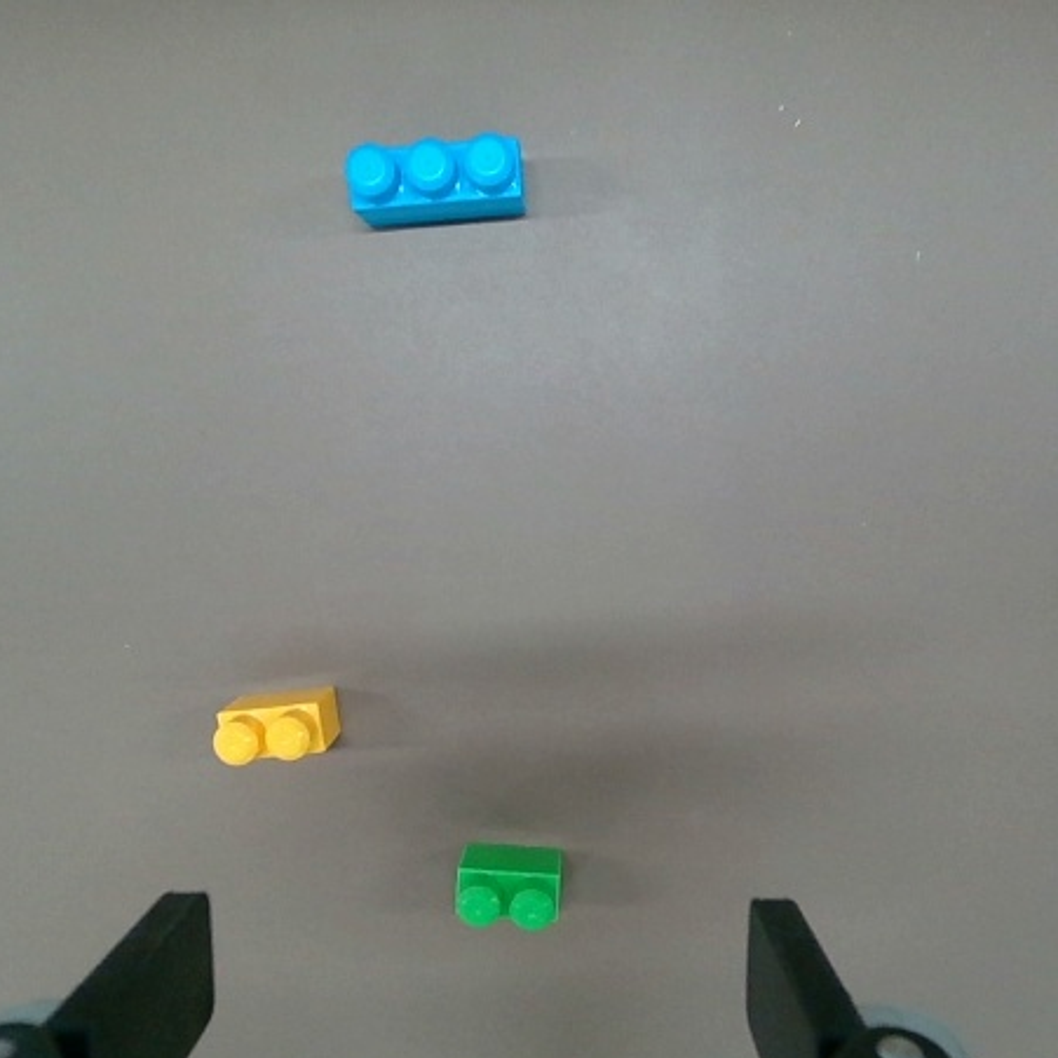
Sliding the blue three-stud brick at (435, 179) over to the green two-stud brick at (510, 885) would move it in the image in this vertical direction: down.
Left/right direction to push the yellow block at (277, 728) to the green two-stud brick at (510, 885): right.
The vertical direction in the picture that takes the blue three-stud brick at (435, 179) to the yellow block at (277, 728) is down.
